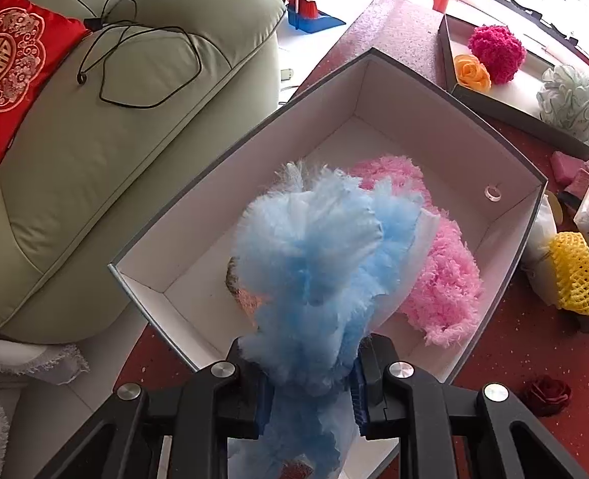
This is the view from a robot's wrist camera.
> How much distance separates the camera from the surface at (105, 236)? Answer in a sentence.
It's roughly 0.509 meters from the lens.
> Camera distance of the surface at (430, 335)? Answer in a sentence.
It's roughly 0.180 meters from the lens.
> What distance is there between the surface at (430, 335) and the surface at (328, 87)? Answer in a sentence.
My estimate is 0.206 meters.
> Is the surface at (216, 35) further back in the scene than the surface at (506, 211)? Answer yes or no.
Yes.
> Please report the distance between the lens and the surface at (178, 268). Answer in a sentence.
I'd say 0.249 meters.
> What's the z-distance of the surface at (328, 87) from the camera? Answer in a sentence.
I'd say 0.237 meters.
